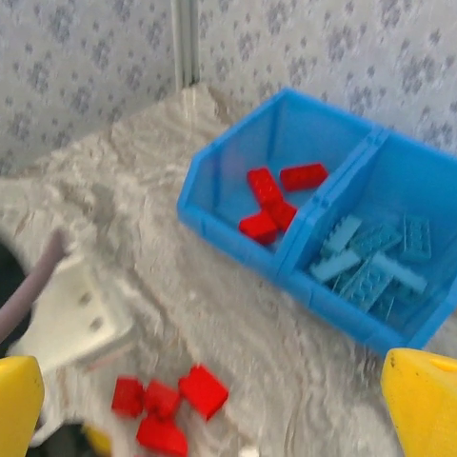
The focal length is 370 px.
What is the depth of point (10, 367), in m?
0.082
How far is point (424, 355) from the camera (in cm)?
8.4
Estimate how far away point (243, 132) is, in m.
0.488
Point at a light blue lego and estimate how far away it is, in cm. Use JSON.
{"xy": [381, 237], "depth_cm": 47.4}
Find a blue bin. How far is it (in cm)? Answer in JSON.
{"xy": [387, 176], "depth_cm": 49.7}
